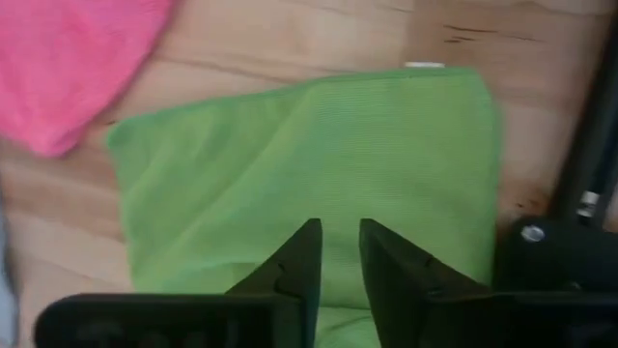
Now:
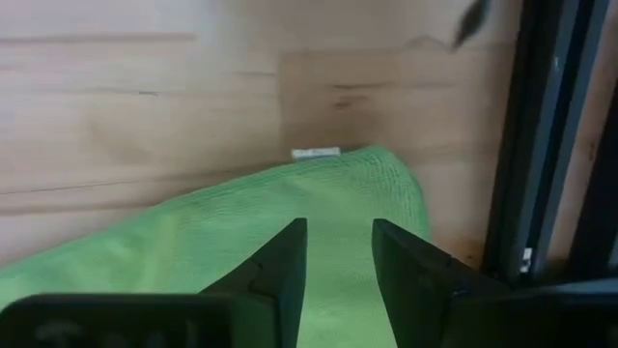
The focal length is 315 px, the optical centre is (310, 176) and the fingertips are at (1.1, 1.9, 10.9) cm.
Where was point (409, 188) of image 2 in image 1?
[487, 108]
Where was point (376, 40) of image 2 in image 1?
out of view
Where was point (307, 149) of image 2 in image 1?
[419, 62]
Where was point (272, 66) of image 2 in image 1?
[410, 5]
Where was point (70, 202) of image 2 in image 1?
[252, 68]
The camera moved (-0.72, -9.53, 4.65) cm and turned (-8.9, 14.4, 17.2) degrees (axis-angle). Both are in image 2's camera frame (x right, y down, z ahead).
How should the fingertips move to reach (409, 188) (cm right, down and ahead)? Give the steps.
In image 1: (487, 108)
Lens distortion: small
Without the rotation = (487, 108) rotated by (8.9, -14.4, -17.2) degrees = (369, 27)
Disparity in y = 27 − 188 = -161 px
Pixels from centre = 27 − 176 = -149 px
Depth = (focal length × move down − pixels from centre × move ahead) / disparity = (315 × (-9.53) − (-149) × 4.65) / (-161) = (-3001.95 − (-692.85)) / (-161) = -2309.1 / (-161) = 14.3 cm
Right of the camera = (x − centre x) × depth / focal length = (409 − 310) × 14.3 / 315 = 4.5 cm
Down from the camera = (y − centre y) × depth / focal length = (188 − 176) × 14.3 / 315 = 0.5 cm
From the fingertips = (right, down, depth) − fingertips = (4.5, 0.5, 14.3) − (1.1, 1.9, 10.9) = (3.4, -1.4, 3.4) cm
Between the fingers? no
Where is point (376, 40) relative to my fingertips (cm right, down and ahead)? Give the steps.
In image 1: out of view, so can't triangulate
Estimated depth ≈ 13.3 cm
Right of the camera = (x − centre x) × depth / focal length = (376 − 310) × 13.3 / 315 = 2.8 cm
Down from the camera = (y − centre y) × depth / focal length = (40 − 176) × 13.3 / 315 = -5.7 cm
From the fingertips = (right, down, depth) − fingertips = (2.8, -5.7, 13.3) − (1.1, 1.9, 10.9) = (1.7, -7.6, 2.4) cm
Between the fingers? no
